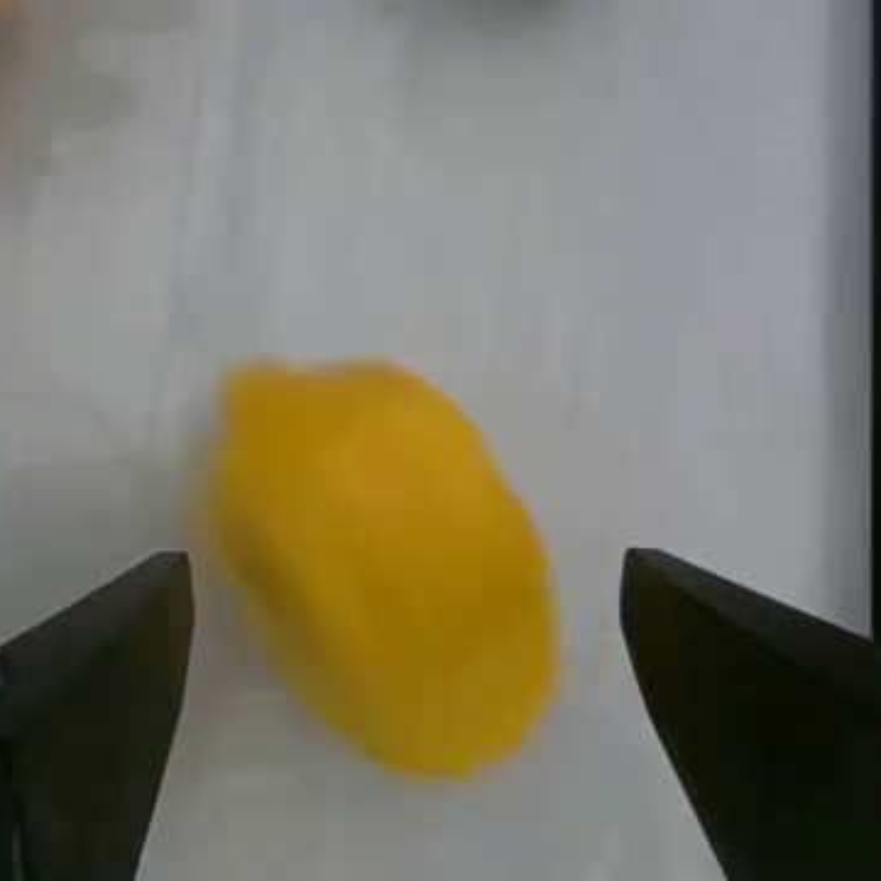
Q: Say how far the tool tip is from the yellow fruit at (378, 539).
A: About 7 mm.
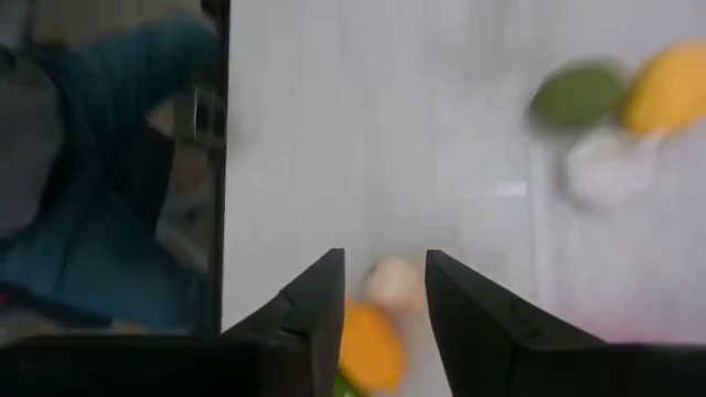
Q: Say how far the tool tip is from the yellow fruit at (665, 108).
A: About 250 mm.
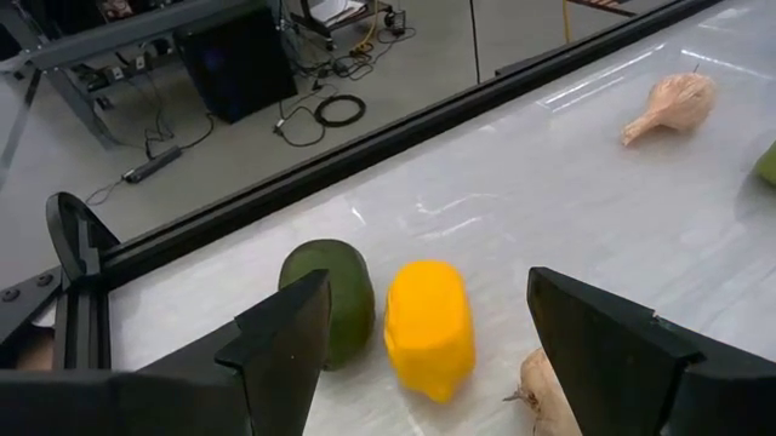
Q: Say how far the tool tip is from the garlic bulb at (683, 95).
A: About 284 mm.
